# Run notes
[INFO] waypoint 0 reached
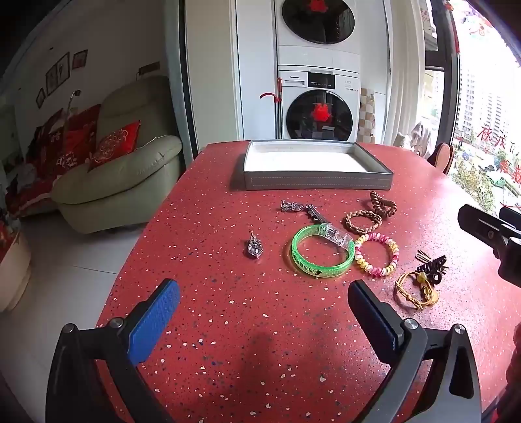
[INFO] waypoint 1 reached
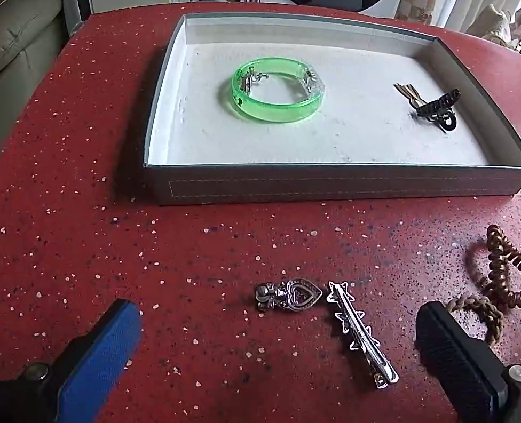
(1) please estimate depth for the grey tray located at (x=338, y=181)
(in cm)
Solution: 19.1
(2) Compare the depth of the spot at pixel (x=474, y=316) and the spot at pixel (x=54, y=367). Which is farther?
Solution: spot at pixel (x=474, y=316)
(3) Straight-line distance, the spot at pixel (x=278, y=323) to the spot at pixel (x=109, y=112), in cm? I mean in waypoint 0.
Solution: 194.1
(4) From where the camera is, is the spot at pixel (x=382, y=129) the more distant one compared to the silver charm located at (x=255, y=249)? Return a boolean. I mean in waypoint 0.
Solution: True
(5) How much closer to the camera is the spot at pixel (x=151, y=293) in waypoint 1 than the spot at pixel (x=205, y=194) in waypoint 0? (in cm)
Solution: 19.1
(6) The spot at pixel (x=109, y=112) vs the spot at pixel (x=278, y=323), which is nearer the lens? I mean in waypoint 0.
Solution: spot at pixel (x=278, y=323)
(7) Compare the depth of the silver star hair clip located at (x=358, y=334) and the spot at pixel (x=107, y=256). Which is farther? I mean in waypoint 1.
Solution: spot at pixel (x=107, y=256)
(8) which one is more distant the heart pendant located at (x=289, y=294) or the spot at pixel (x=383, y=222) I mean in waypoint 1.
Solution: spot at pixel (x=383, y=222)
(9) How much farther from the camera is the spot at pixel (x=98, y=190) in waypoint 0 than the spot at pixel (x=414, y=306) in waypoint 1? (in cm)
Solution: 69.0
